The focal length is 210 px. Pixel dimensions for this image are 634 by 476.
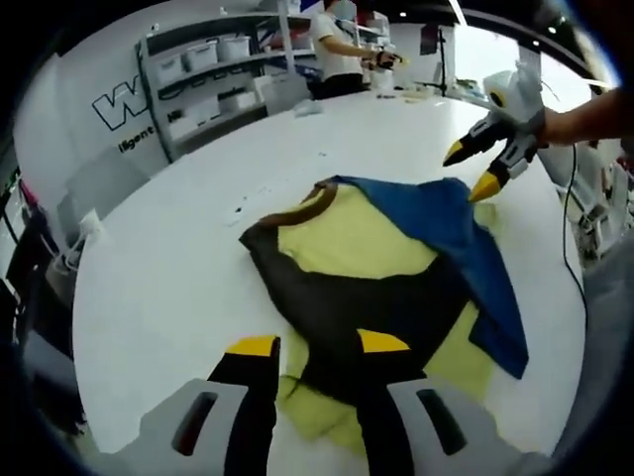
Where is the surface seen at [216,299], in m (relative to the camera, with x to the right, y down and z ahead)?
(-0.120, 0.072, 0.214)

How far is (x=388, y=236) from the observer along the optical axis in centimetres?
24.6

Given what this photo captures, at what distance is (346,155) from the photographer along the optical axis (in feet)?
1.427

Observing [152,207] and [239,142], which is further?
[239,142]

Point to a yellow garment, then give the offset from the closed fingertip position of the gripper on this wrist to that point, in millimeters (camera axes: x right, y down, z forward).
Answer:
[347, 233], offset (35, -56, 133)

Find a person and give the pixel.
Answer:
(337, 50)

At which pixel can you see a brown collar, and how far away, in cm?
(299,214), 27.8 cm

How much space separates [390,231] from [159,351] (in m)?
0.321

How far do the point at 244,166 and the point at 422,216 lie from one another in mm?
412

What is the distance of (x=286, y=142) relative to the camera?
548mm

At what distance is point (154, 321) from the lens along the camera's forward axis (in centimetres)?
19.4

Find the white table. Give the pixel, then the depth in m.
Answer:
[159, 259], 0.275 m

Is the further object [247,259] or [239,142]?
[239,142]

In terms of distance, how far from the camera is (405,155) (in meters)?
0.416

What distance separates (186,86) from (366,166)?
8.051ft

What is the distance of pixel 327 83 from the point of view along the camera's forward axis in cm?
123.2

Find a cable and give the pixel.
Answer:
(565, 218)

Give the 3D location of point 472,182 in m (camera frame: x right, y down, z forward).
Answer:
(0.293, -0.106, 0.322)

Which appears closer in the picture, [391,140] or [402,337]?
[402,337]

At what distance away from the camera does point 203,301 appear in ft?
0.701

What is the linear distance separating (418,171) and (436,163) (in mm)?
69

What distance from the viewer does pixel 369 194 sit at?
0.303 meters
